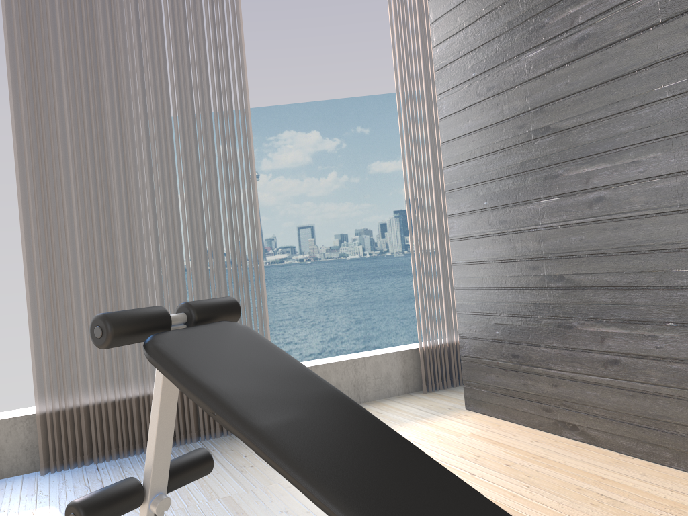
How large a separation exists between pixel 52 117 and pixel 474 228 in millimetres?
2046

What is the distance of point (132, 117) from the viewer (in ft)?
9.56

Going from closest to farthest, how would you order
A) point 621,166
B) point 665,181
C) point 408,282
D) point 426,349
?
point 665,181 → point 621,166 → point 426,349 → point 408,282

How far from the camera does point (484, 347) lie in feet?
9.62

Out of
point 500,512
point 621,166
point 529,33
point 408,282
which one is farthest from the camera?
point 408,282

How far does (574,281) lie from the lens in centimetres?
239

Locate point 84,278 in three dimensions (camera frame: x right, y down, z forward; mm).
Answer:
(-1194, 94, 2746)

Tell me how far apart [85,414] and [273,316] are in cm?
3011

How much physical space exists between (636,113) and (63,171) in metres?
2.40

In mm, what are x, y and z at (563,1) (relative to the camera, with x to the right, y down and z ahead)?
(864, -1010, 2347)

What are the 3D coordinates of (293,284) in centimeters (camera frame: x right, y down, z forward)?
(-277, 145, 3257)

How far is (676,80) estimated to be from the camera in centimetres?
196

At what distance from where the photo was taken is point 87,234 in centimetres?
276

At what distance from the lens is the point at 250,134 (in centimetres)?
313

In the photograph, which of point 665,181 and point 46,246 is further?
point 46,246

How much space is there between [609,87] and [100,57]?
2.25 m

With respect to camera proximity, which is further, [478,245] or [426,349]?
[426,349]

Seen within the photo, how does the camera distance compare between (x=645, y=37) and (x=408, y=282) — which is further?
(x=408, y=282)

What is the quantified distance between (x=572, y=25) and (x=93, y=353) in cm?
248

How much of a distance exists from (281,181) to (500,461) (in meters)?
31.0

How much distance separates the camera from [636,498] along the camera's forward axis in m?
1.86

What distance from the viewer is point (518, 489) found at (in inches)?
79.2

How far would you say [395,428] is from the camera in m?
2.87
